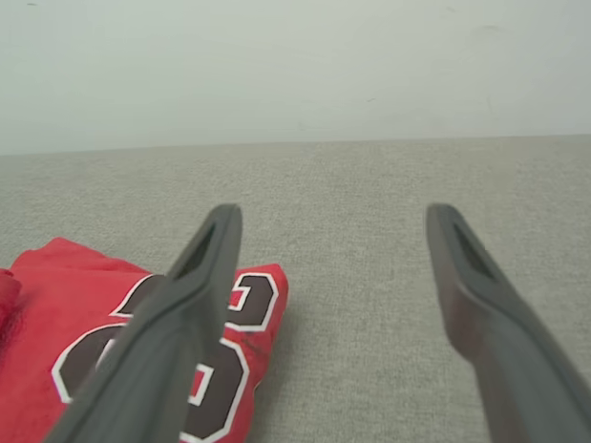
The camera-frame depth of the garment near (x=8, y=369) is 222mm.
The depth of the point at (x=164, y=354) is 73mm.
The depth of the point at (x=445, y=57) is 622mm.
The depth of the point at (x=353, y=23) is 616mm.
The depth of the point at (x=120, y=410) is 65mm.
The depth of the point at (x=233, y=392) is 202mm.
